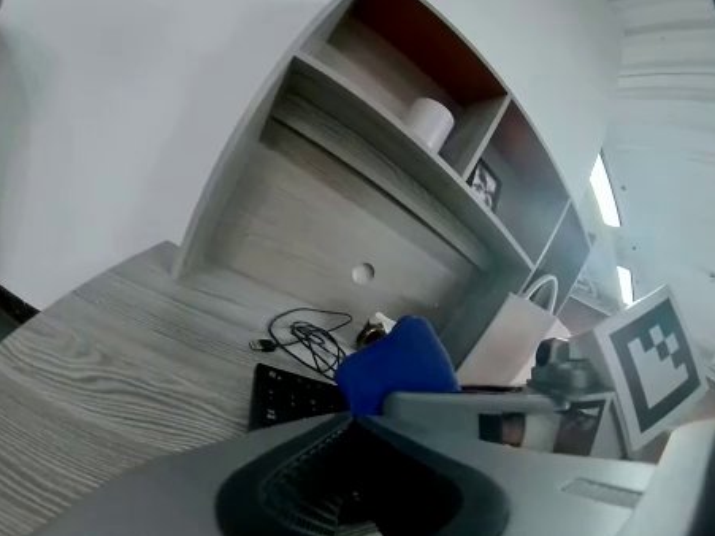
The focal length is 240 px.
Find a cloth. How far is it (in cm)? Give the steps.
Pixel: (398, 362)
Edges: (335, 380), (444, 347)
Apparent size = sqrt((444 - 335)^2 + (380 - 347)^2) = 114 px
Actual size: about 8.6 cm
Depth = focal length * actual size / apparent size = 240 * 8.6 / 114 = 18.1 cm
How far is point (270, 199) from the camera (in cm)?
40.3
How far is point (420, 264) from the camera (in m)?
0.55
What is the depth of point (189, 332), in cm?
22.1
